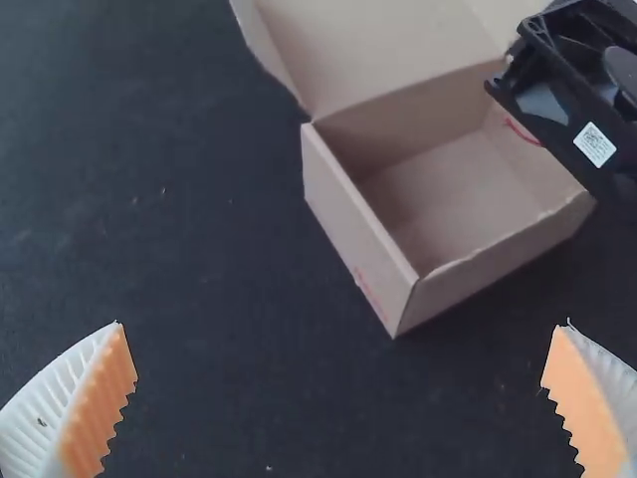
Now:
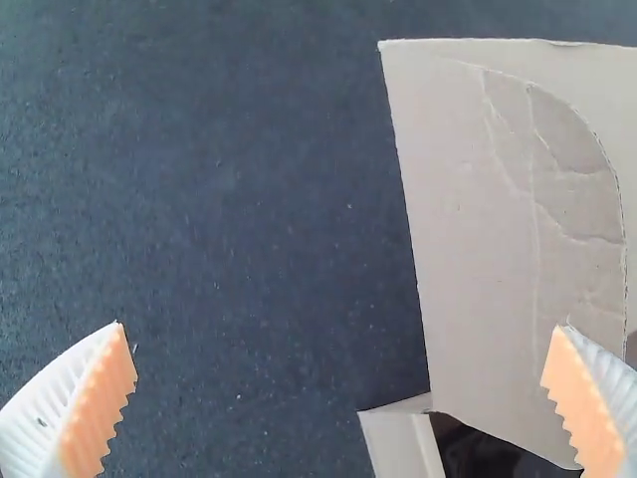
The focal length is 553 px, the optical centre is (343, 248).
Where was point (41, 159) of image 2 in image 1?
[92, 120]
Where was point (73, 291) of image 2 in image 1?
[121, 175]
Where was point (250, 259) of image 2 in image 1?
[227, 133]
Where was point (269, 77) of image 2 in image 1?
[223, 49]
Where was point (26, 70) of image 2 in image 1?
[71, 82]
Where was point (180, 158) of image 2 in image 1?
[178, 98]
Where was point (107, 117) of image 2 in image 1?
[130, 90]
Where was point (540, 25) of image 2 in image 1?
out of view
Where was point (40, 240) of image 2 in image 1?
[97, 157]
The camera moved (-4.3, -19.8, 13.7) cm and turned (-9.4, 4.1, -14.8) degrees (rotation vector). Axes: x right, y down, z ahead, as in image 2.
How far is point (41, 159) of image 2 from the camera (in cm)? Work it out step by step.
Match in image 1: (92, 120)
Lens distortion: too large to triangulate
Depth: about 26.6 cm
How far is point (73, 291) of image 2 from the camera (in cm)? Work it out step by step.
Match in image 1: (121, 175)
Lens distortion: too large to triangulate
Depth: about 25.1 cm
